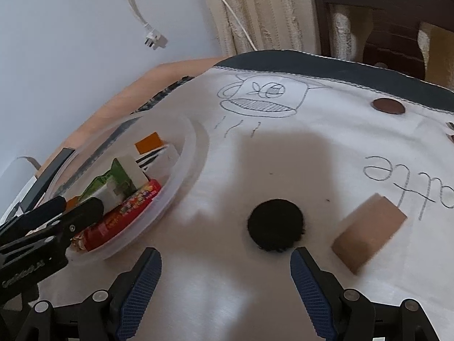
Teleop here, how wide is the black disc so I can set the jaws? -> ~4.1 centimetres
Which is more close to camera, the white cloth or the tan block? -> The tan block
